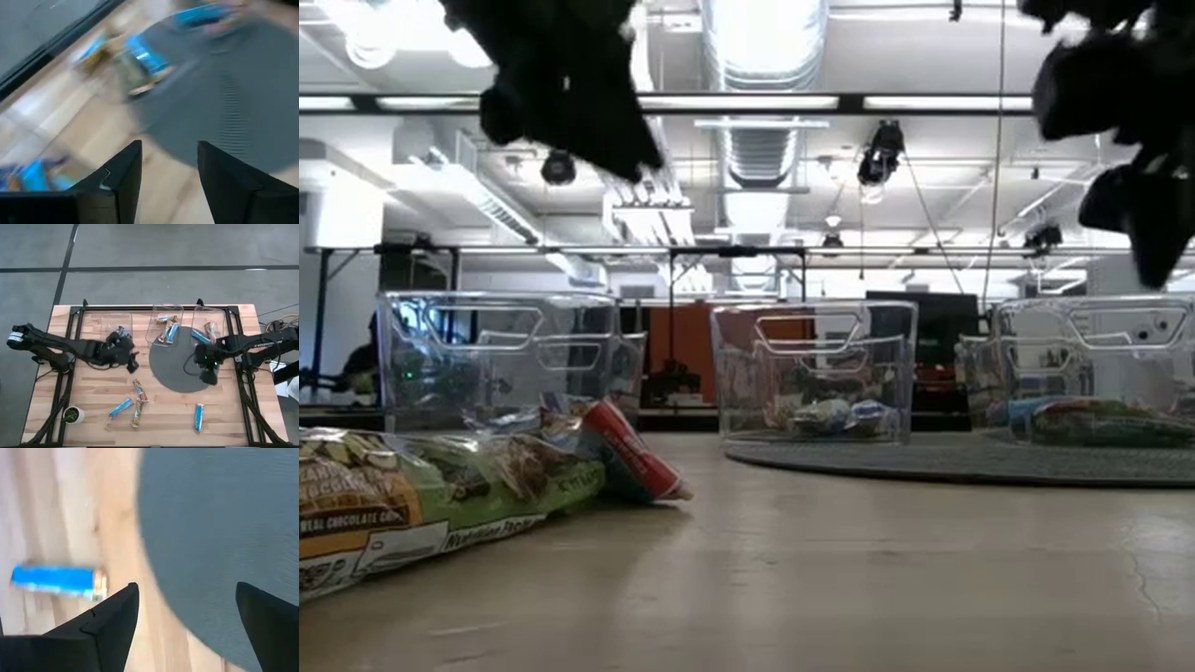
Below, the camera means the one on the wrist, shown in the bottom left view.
The blue bar near (56, 580) sits 194 millimetres from the gripper's fingertips.
